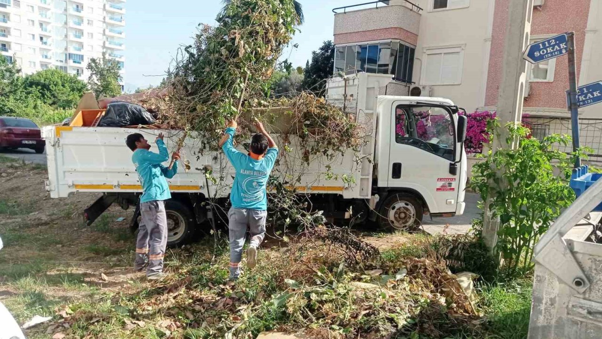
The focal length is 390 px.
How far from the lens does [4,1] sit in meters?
61.1

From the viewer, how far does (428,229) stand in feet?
22.1

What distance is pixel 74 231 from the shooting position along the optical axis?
6.18 meters

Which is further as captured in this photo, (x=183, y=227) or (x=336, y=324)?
(x=183, y=227)

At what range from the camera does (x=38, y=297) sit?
12.3ft

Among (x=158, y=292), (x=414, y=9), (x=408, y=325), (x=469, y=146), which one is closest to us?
(x=408, y=325)

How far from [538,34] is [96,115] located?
14.4 metres

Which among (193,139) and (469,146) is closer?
(193,139)

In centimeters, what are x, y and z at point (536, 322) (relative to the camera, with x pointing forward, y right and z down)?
(221, 134, 87)

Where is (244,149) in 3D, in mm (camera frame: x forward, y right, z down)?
(4977, -721, -263)

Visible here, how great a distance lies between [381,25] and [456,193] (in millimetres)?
11000

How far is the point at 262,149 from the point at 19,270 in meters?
3.13

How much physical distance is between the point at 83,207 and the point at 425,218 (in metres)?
6.57

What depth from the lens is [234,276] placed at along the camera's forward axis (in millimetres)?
4031

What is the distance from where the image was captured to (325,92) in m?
6.00

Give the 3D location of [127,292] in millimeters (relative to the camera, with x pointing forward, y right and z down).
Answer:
(3949, -1765, 1253)

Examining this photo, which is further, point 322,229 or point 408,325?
point 322,229

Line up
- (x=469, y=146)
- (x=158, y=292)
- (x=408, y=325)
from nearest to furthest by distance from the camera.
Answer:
(x=408, y=325)
(x=158, y=292)
(x=469, y=146)

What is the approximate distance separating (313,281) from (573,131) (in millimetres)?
3170

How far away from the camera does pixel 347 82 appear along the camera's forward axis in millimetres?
5738

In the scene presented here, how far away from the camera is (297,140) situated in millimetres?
5160

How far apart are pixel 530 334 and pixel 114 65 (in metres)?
50.9

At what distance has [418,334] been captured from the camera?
2967mm
